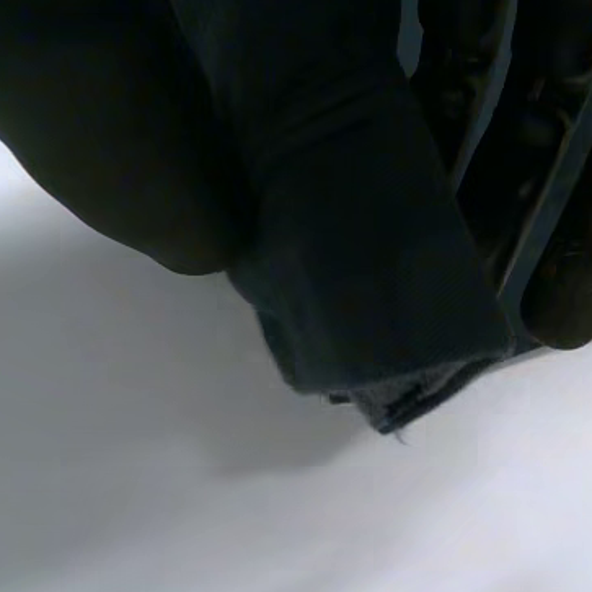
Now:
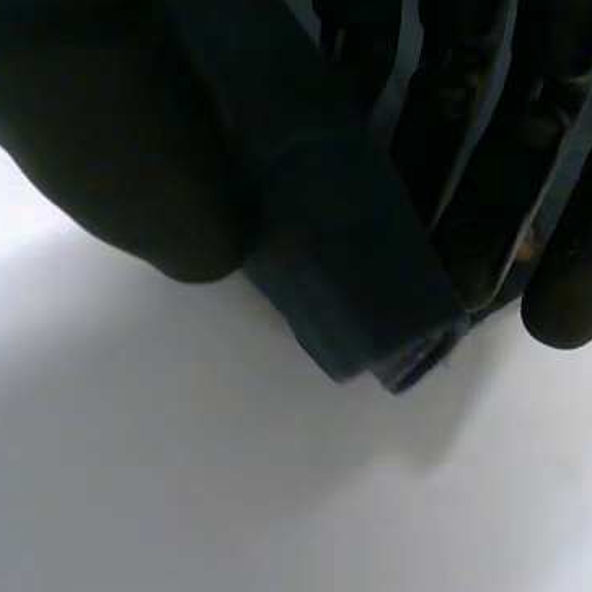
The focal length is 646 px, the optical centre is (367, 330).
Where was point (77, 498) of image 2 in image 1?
out of view
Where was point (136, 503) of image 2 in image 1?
out of view
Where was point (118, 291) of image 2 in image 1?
out of view
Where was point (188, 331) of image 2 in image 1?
out of view
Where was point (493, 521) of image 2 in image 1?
out of view
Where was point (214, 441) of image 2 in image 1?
out of view
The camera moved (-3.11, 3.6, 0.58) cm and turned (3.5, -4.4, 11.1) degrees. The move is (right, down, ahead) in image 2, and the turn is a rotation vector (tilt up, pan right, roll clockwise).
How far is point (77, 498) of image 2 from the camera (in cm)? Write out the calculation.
Match in image 1: out of view, so can't triangulate
Depth ≈ 12.7 cm
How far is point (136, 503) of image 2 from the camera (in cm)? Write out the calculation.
Match in image 1: out of view, so can't triangulate
Depth ≈ 13.1 cm
